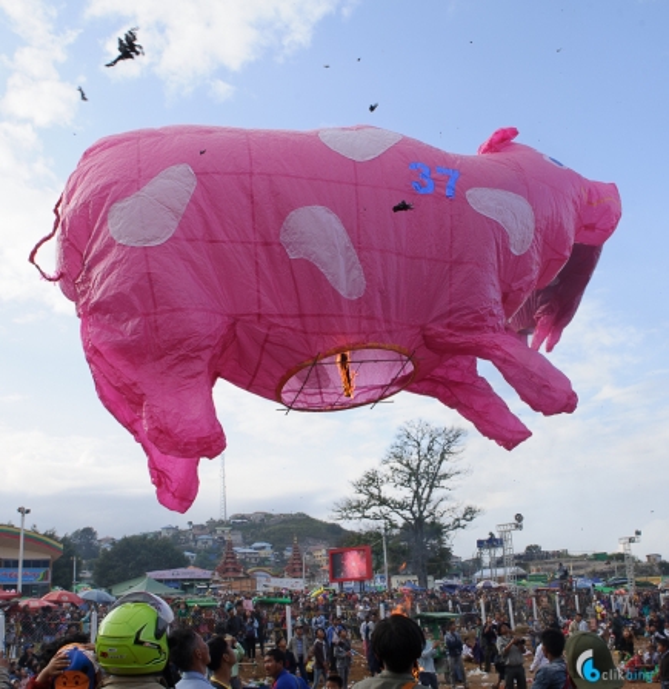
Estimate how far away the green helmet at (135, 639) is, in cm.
233.6
